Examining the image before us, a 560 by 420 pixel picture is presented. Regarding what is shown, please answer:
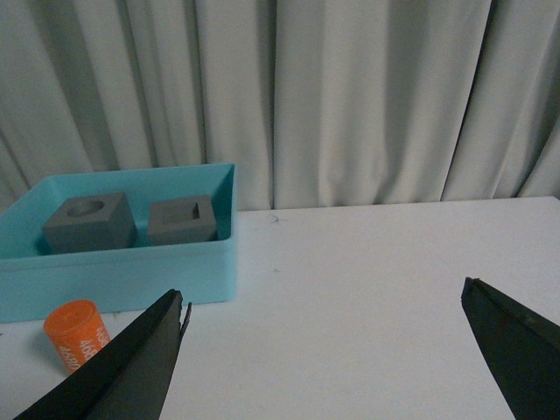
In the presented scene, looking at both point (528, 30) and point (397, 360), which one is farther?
point (528, 30)

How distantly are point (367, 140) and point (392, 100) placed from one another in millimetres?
74

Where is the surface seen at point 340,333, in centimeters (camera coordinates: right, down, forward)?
(7.1, 14.1, 40.8)

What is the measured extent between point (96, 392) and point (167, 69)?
0.514 m

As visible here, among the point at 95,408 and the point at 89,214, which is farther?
the point at 89,214

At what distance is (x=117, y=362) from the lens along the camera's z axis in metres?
0.070

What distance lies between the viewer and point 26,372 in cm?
37.4

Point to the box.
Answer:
[131, 272]

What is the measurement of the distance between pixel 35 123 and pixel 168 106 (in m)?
0.211

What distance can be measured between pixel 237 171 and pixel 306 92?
179 millimetres

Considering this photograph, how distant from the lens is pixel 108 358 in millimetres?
71

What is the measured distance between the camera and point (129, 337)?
0.077 metres

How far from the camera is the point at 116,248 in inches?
19.39

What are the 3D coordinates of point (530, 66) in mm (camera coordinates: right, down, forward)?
(367, -218, 507)

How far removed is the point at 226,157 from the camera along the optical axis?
58.9 cm

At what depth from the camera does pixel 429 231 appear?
1.896 feet

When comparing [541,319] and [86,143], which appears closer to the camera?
[541,319]

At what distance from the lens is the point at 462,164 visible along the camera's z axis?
61.4cm
